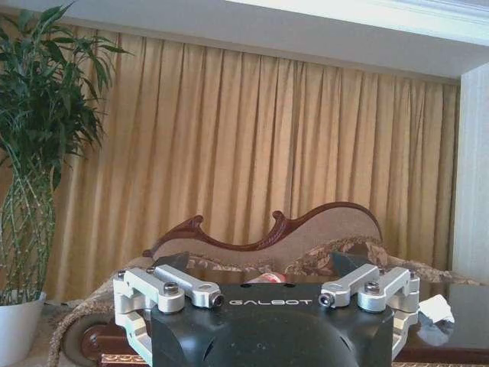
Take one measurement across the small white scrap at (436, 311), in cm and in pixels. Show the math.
True size: about 4.9 cm
Edges: (427, 316), (449, 306)
Size in pixels = sqrt((449 - 427)^2 + (316 - 306)^2) = 24 px
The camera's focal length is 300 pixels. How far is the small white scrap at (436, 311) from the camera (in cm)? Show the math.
Distance from the camera = focal length * true size / size in pixels = 300 * 4.9 / 24 = 61.2 cm
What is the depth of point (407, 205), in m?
2.860
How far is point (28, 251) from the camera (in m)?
1.898
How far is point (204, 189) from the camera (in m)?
2.593
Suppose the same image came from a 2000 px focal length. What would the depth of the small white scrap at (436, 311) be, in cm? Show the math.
Distance from the camera = focal length * true size / size in pixels = 2000 * 4.9 / 24 = 408.3 cm
